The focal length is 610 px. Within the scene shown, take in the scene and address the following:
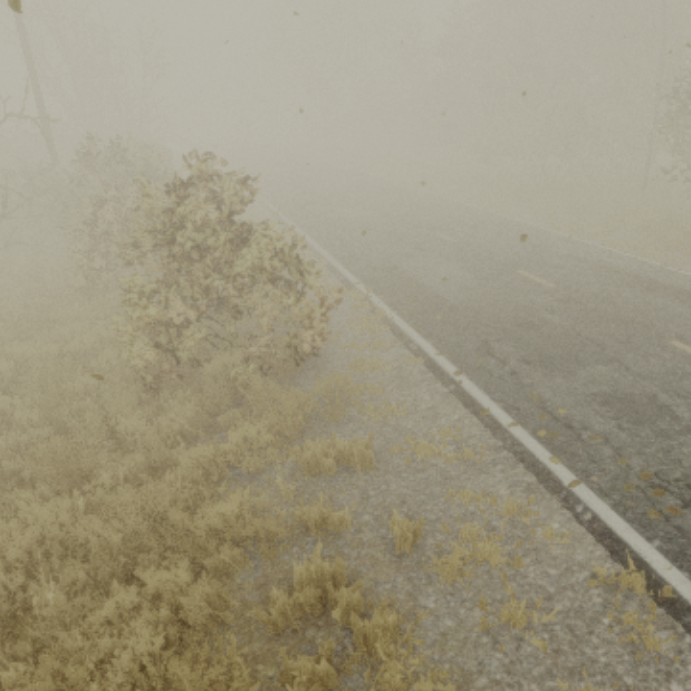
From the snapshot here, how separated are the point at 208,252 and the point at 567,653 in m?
6.90

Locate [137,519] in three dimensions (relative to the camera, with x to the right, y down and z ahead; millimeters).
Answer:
(-2033, 1726, 6191)

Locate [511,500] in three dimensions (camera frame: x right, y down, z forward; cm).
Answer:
(172, 160, 616)

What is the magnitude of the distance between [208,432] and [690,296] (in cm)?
963

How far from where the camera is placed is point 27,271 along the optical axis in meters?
16.5

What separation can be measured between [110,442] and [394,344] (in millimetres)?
4755

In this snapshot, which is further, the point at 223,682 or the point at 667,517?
the point at 667,517

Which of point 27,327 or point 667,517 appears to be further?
point 27,327

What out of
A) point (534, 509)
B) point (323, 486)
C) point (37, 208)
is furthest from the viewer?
point (37, 208)

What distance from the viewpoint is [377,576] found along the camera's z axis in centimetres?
557

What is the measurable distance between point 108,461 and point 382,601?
4.51 m

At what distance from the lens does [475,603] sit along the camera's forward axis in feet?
16.9

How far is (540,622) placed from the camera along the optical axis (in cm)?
491

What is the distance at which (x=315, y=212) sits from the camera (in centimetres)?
2356

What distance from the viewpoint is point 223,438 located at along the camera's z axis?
27.1 feet

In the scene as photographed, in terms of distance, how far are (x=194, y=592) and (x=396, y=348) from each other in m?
6.15

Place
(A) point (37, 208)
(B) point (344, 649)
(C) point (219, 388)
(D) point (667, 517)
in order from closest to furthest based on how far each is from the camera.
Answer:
(B) point (344, 649) < (D) point (667, 517) < (C) point (219, 388) < (A) point (37, 208)

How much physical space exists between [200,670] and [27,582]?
2.40 meters

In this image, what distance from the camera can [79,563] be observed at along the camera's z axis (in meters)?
5.94

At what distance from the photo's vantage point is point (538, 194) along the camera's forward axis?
83.4 ft

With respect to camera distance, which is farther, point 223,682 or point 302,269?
point 302,269

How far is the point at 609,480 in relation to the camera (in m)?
6.37
